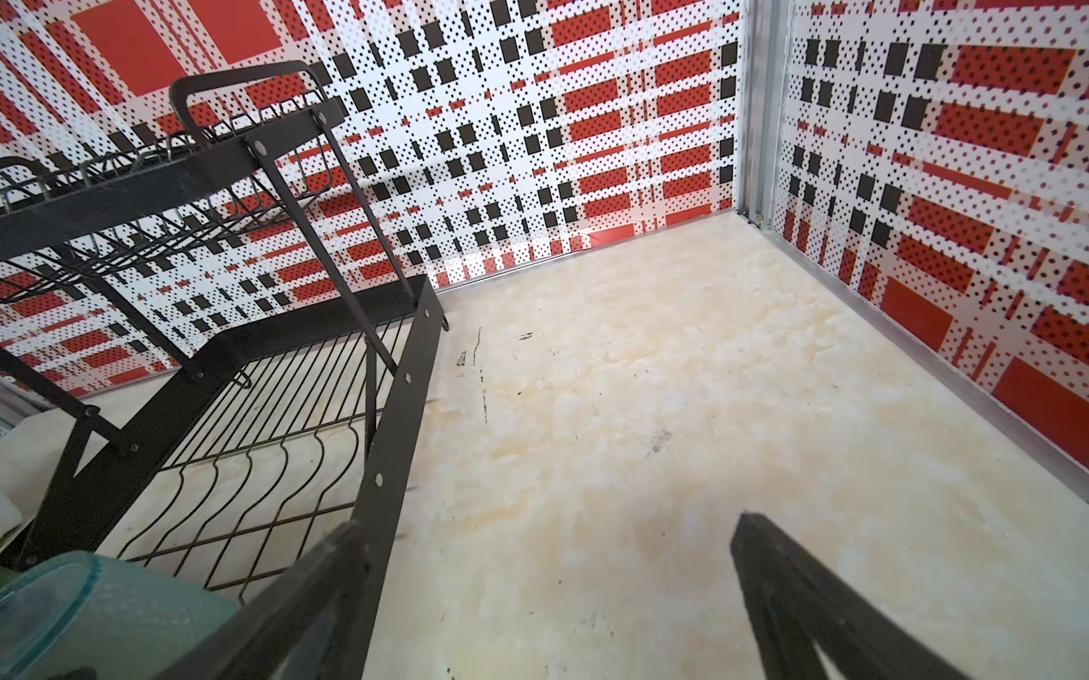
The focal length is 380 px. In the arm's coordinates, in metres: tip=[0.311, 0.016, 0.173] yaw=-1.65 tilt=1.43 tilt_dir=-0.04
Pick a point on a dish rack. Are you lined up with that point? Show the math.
Dish rack: at (251, 473)
Going straight down, the gripper lands: below the picture
Offset right in the picture ≈ -0.310 m
Offset up in the picture ≈ 0.167 m
Picture right, in the arm's axes = (cos(yaw), sin(yaw)) = (cos(-1.65), sin(-1.65)) = (-0.079, -0.997)
Picture up, in the arm's axes = (-sin(yaw), cos(yaw)) = (0.997, -0.079)
Move = offset right * picture right + offset up * picture up = -0.310 * (-0.079, -0.997) + 0.167 * (0.997, -0.079) = (0.191, 0.296) m
Goal = tip + move = (0.311, 0.016) + (0.191, 0.296) = (0.502, 0.312) m
Distance to move = sqrt(0.191^2 + 0.296^2) = 0.352 m
Lined up (within 0.02 m)? 0.352 >= 0.02, so no
